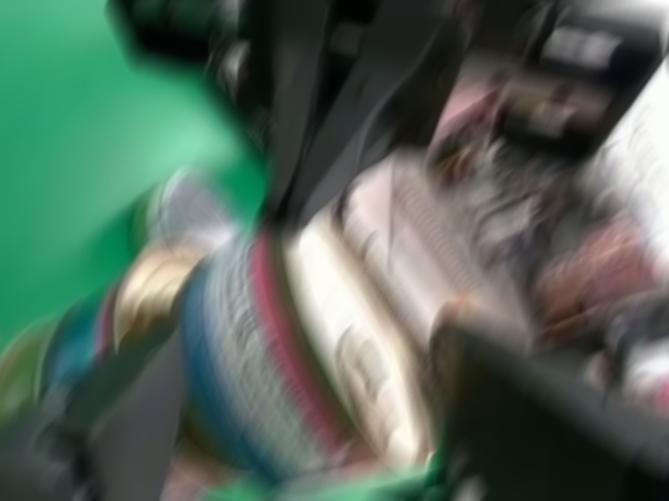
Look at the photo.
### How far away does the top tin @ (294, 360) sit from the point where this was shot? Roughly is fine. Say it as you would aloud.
one hundred thirty-eight millimetres

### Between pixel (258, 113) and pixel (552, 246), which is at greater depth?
pixel (552, 246)

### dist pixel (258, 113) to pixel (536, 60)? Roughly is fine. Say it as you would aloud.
ninety-six millimetres

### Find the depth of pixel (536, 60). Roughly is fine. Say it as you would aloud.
one hundred ninety-six millimetres

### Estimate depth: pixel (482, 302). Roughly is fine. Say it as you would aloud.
four thousand eight hundred fifty-two millimetres

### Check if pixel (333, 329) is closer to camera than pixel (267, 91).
yes

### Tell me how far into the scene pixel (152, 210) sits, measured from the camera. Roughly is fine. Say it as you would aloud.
three hundred fifty-seven millimetres

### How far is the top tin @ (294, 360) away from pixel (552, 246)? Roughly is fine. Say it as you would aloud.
five thousand ninety millimetres

